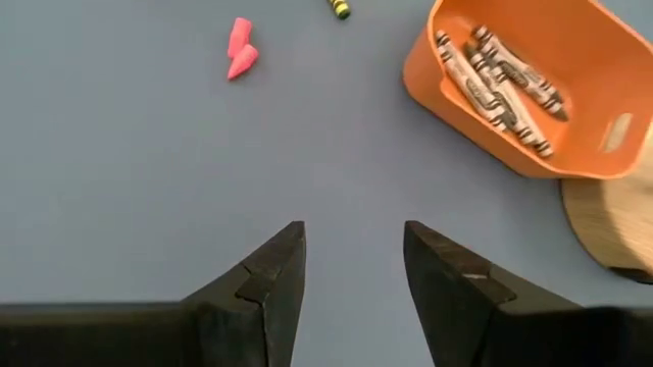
Work out where to send the fingers, relative to themselves, to reach the crayon located at column 486, row 37.
a. left 10.3 centimeters, up 7.1 centimeters, forward 16.4 centimeters
b. right 10.3 centimeters, up 7.1 centimeters, forward 16.4 centimeters
c. right 10.3 centimeters, down 7.1 centimeters, forward 16.4 centimeters
d. left 10.3 centimeters, down 7.1 centimeters, forward 16.4 centimeters
Answer: b.
Estimate the distance from the camera to the orange tray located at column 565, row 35.
a. 11.8 centimeters
b. 44.0 centimeters
c. 84.8 centimeters
d. 22.8 centimeters
Answer: d.
How far to the left or right of where the gripper is pointing is the orange tray?
a. right 15.4 centimeters
b. left 15.4 centimeters
Answer: a.
camera image wise should i go up or down to be aiming at the orange tray
a. up
b. down
Answer: a.
